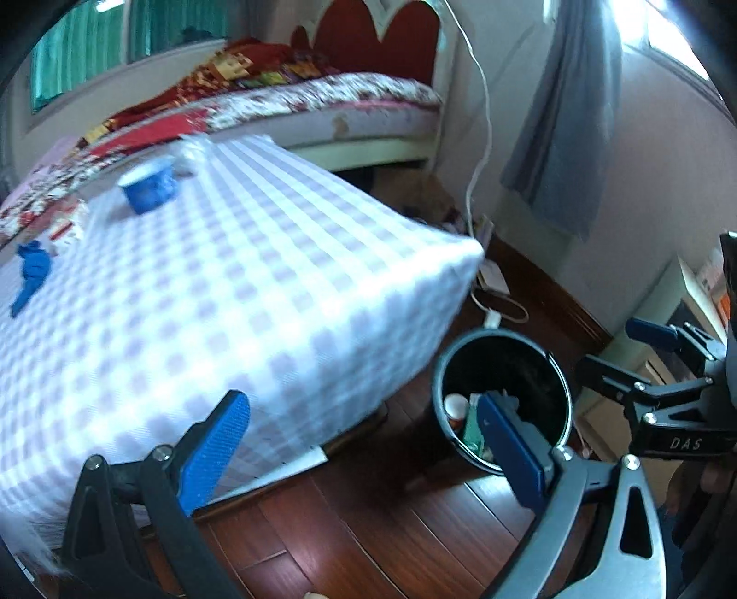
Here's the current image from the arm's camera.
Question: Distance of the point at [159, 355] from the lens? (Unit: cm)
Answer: 14.5 centimetres

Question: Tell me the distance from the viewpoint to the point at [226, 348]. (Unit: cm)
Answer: 15.3 centimetres

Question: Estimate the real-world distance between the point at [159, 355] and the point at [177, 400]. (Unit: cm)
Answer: 3.4 centimetres

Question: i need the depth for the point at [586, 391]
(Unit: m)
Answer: 0.566 metres

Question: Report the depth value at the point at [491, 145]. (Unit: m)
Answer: 0.773 metres

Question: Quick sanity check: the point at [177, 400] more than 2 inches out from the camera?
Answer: yep

